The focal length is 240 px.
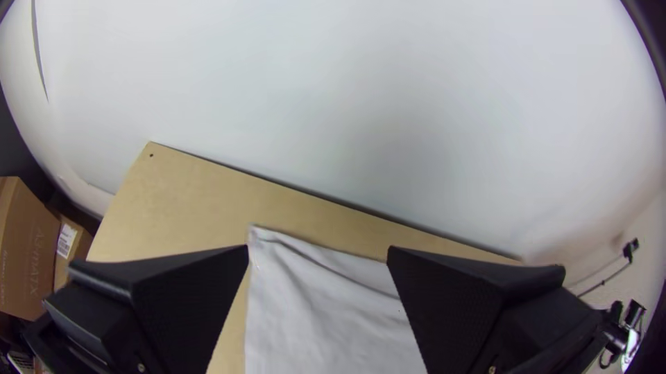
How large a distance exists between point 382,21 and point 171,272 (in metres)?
0.269

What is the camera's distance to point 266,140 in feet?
1.171

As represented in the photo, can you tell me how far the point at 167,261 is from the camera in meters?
0.059

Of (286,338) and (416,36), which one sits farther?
(286,338)

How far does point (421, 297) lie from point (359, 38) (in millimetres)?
249

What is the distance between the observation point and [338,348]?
29.5 centimetres

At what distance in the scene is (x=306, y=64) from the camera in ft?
0.824

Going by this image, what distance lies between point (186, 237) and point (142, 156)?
0.179m

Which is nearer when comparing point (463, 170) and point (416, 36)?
point (416, 36)

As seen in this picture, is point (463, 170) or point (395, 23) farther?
point (463, 170)

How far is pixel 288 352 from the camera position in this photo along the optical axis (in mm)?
271

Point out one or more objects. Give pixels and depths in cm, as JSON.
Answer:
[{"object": "shirt", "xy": [313, 312], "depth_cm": 31.6}]

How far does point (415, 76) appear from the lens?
0.248 meters

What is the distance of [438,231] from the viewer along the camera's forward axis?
0.540 m

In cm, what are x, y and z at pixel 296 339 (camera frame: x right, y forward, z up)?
(-3.0, 28.6, -20.8)

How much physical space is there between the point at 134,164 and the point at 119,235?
0.132 m

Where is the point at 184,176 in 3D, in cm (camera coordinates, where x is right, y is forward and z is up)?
(-22.0, 35.3, 2.1)

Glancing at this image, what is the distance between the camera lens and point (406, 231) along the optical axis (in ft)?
1.543
